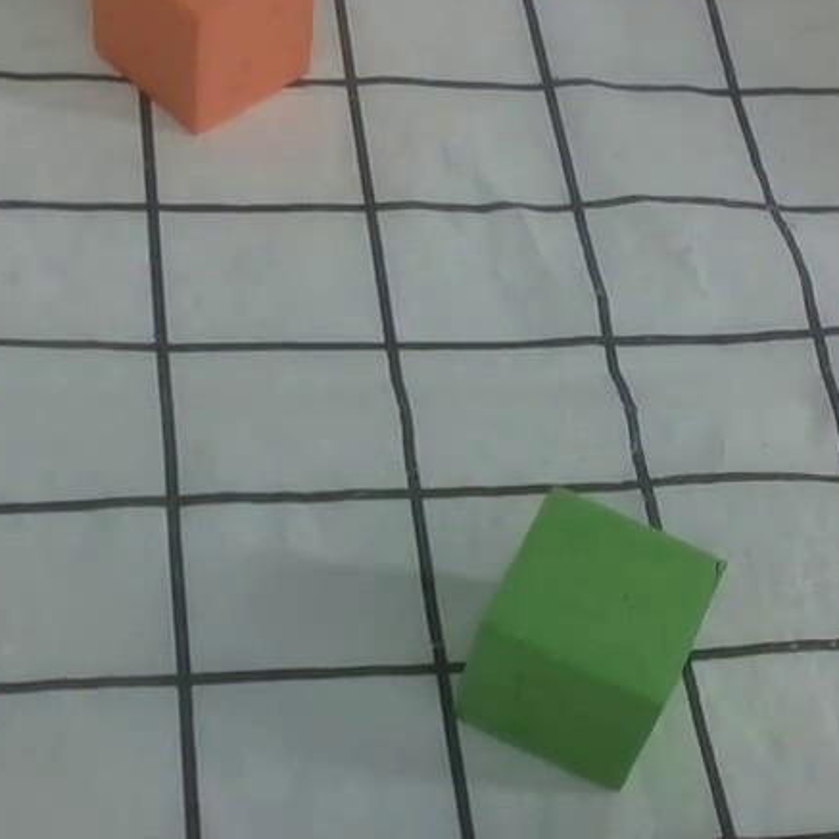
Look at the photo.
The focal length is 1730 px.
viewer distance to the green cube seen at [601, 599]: 30 centimetres.
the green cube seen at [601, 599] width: 3 centimetres.
